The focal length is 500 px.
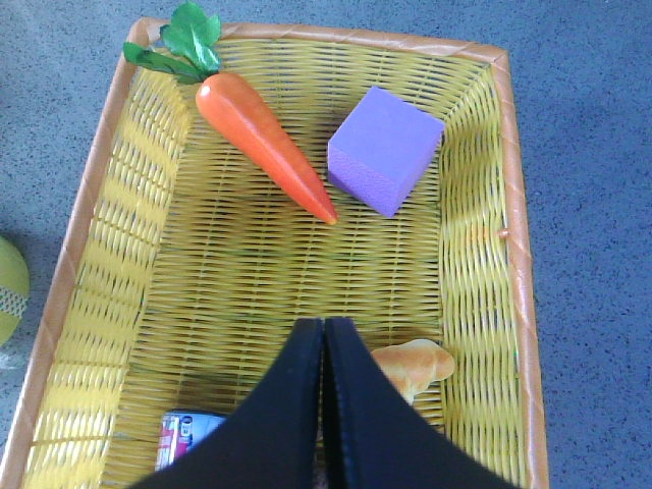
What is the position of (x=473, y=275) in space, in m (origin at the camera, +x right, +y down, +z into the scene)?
(0.105, 0.030, 0.349)

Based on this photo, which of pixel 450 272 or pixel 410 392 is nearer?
pixel 410 392

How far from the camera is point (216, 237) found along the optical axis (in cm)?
38.3

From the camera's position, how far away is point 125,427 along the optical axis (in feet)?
1.084

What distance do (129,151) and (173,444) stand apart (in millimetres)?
196

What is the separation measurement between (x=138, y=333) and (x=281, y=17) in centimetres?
32.0

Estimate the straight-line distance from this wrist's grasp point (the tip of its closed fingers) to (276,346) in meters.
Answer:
0.245

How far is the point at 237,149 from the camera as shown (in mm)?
409

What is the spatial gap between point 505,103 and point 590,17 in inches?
8.18

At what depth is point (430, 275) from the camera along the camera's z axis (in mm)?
379

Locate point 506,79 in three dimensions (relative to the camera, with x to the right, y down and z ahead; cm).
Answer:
(13.6, -11.3, 37.3)

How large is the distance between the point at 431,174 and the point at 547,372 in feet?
0.559

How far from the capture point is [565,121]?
44.1 centimetres

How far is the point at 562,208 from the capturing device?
41.1cm

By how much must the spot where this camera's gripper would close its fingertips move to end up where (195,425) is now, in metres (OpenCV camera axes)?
(-0.076, 0.078, 0.173)

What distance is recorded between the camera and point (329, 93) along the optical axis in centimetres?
41.1

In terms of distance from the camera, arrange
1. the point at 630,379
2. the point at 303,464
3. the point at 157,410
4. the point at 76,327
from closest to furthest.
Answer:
the point at 303,464 < the point at 76,327 < the point at 157,410 < the point at 630,379

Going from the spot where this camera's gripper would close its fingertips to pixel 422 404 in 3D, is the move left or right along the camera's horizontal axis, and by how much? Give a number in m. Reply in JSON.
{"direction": "right", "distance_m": 0.064}

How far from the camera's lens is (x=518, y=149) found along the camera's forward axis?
13.79 inches

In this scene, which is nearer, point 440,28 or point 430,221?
point 430,221

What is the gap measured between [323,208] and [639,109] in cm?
30.5

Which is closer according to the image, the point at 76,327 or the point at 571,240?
the point at 76,327

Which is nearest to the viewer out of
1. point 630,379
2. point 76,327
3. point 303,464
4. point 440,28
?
point 303,464

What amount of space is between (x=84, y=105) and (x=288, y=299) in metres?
0.256

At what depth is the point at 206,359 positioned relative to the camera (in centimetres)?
34.9

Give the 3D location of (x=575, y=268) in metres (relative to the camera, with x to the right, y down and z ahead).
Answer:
(0.196, 0.028, 0.393)

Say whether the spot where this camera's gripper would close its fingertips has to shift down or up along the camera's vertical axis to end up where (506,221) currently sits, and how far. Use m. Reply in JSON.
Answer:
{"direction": "up", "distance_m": 0.039}
